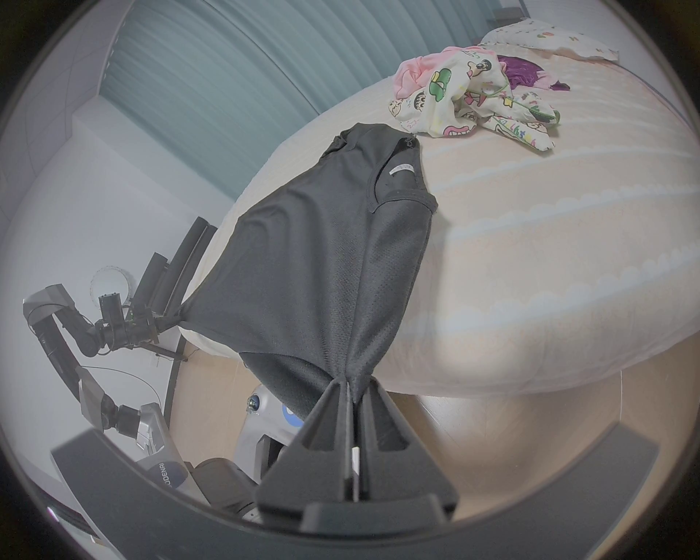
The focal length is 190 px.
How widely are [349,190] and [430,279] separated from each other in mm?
179

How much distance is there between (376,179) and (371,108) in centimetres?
51.9

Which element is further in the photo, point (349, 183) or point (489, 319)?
point (349, 183)

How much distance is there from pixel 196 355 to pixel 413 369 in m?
2.244

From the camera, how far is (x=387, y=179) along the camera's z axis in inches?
7.94

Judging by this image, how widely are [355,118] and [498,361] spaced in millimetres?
713

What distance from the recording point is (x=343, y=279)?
0.184 metres

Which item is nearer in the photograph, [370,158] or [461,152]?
[461,152]

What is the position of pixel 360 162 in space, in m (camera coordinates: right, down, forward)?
(0.016, -0.198, 0.285)

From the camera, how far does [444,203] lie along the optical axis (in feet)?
0.569

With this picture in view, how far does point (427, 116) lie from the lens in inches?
8.17

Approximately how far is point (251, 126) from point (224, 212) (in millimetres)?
1208

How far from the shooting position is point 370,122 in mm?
401

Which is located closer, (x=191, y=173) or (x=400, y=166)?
(x=400, y=166)

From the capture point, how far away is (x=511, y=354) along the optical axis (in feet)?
0.329

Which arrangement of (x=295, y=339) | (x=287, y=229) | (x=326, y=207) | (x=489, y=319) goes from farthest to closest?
(x=287, y=229), (x=326, y=207), (x=295, y=339), (x=489, y=319)

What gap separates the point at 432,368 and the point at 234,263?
433mm

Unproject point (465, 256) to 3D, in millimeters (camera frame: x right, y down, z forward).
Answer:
(93, -20, 138)

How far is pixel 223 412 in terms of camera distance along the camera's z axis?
939mm

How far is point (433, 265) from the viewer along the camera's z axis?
0.490ft

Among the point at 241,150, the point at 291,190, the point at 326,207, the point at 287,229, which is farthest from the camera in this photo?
the point at 241,150

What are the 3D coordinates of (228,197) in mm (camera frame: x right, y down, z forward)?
(-1673, -1145, 2189)

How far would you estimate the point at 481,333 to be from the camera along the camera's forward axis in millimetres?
113
